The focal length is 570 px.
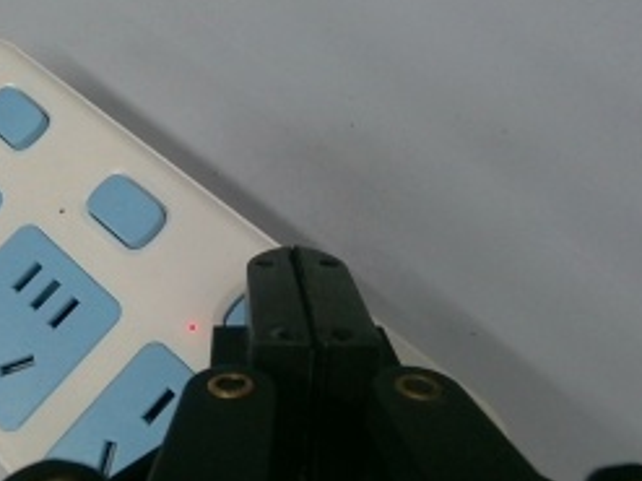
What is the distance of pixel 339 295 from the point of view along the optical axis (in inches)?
3.48

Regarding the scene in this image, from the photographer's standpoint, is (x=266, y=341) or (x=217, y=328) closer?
(x=266, y=341)

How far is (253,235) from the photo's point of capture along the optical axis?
0.12m

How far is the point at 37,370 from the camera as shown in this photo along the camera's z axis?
10.5 centimetres

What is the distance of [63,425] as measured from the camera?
10.1 cm

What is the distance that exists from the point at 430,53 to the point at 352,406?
11.7 cm

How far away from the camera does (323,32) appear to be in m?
0.17

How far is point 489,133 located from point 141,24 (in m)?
0.11

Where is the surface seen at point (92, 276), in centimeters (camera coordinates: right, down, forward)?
(-4.8, 0.8, 11.2)

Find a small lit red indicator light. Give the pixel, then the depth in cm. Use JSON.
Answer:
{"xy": [191, 326], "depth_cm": 10.8}

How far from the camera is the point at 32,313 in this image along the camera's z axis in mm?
110

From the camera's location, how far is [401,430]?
6.5 centimetres

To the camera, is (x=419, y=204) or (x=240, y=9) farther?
(x=240, y=9)

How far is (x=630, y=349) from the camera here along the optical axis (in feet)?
0.44

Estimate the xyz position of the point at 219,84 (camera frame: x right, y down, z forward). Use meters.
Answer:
(-0.030, -0.046, 0.164)

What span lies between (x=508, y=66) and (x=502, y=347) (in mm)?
76

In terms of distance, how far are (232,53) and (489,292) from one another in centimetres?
9.9

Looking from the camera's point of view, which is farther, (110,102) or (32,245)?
(110,102)
